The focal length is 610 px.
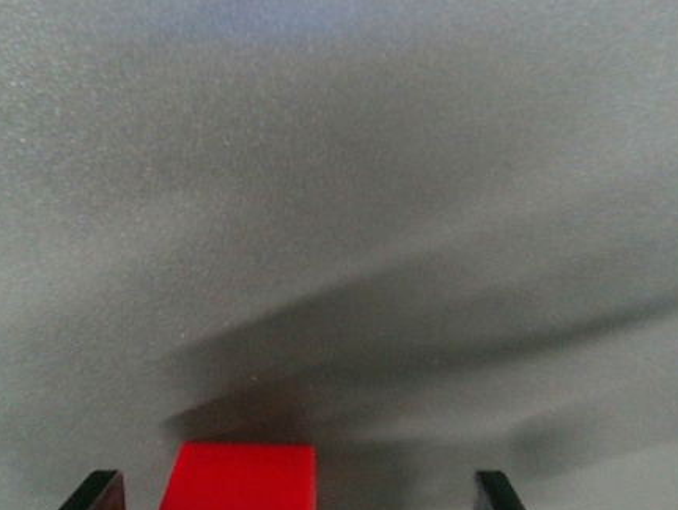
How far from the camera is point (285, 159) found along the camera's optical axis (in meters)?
0.119

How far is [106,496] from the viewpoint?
0.137 metres

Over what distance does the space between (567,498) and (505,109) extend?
105mm

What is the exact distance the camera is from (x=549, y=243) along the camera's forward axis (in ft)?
0.413

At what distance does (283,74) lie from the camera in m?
0.112

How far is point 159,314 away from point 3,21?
0.064 m

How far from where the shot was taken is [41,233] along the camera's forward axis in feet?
0.416

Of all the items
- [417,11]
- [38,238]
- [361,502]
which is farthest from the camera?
[361,502]

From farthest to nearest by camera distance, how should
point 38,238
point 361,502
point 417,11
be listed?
point 361,502 → point 38,238 → point 417,11

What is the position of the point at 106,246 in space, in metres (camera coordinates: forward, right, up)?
(0.128, -0.049, 0.002)

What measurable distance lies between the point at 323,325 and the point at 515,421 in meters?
0.053

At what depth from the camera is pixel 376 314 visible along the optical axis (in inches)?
5.26

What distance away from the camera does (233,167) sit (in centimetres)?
12.0

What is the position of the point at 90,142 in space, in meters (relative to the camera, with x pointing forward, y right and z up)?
(0.118, -0.048, 0.022)

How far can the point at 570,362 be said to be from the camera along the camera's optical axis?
13.9cm

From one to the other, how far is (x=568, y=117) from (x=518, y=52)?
0.016 m

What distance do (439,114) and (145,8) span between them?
0.056 metres

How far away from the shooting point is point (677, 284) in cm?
12.9

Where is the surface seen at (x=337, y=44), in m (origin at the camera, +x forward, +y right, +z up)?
(0.110, 0.000, 0.037)

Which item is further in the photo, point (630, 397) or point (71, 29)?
point (630, 397)

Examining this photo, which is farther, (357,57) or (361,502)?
(361,502)

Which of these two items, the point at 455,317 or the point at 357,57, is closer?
the point at 357,57

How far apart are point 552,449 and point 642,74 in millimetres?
90
